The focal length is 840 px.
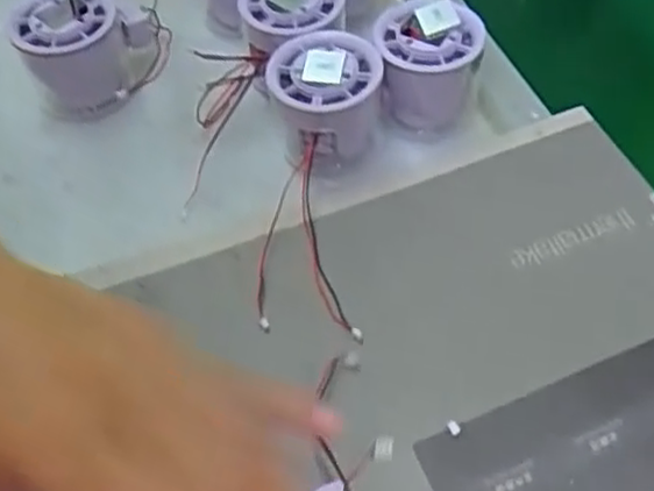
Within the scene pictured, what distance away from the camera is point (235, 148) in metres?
0.46

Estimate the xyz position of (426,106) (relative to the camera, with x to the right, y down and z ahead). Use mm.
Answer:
(53, -74, 442)

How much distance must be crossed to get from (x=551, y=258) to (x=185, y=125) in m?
0.21

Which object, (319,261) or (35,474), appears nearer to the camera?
(35,474)

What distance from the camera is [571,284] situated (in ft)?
1.29

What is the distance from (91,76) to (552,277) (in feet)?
0.89

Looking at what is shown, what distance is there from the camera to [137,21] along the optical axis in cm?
47.5

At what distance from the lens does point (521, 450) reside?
347 millimetres

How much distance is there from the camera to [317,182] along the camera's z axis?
0.44 metres

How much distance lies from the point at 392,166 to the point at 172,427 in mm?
249

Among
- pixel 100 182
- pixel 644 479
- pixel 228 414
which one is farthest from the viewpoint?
pixel 100 182

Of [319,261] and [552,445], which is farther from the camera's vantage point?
[319,261]

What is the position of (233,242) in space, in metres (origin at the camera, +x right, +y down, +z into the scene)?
(-0.046, -0.002, 0.412)

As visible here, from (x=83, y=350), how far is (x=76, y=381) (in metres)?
0.01

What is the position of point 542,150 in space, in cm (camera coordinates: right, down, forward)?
(11.3, -5.0, 43.3)

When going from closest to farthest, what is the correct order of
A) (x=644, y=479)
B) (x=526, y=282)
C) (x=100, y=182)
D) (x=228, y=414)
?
(x=228, y=414) → (x=644, y=479) → (x=526, y=282) → (x=100, y=182)

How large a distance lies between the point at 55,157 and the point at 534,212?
0.859 feet

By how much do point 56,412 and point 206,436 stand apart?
0.04 meters

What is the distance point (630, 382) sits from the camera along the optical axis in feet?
1.17

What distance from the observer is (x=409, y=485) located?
1.122 ft

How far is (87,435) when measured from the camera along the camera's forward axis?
0.715ft

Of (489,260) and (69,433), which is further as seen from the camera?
(489,260)

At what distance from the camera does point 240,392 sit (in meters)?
0.26
